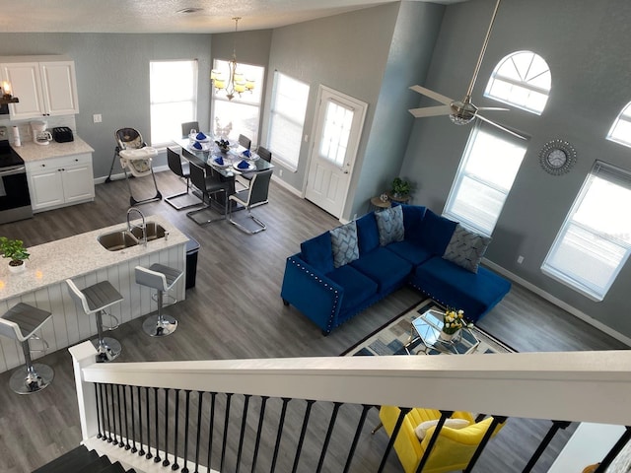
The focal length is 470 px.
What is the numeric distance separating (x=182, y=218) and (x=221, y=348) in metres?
3.01

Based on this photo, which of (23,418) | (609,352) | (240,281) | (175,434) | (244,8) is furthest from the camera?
(240,281)

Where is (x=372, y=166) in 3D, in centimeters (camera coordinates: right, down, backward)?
(94, -117, -776)

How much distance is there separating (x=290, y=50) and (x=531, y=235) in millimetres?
5021

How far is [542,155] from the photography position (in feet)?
21.9

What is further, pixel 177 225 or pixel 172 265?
pixel 177 225

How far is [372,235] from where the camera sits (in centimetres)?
651

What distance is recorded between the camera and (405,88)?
24.2 ft

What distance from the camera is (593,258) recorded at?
6578mm

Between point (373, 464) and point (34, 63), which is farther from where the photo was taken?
point (34, 63)

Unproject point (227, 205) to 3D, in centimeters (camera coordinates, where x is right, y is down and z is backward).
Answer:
(-145, -51, -771)

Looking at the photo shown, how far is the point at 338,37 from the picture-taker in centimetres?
730

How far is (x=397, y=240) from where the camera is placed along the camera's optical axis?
6.89m

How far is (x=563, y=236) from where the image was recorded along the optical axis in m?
6.78

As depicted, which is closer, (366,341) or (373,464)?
(373,464)

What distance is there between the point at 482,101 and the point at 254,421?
563 centimetres

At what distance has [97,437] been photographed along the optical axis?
358 cm

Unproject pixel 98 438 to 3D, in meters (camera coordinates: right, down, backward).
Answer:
(-1.66, 1.54, -3.57)

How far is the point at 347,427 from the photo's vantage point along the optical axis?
4.55m

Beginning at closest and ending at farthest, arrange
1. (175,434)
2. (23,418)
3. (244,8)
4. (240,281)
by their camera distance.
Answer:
(175,434) → (23,418) → (244,8) → (240,281)

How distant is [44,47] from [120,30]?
114 cm

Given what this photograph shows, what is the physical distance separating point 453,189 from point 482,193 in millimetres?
482

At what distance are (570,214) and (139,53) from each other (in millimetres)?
7083
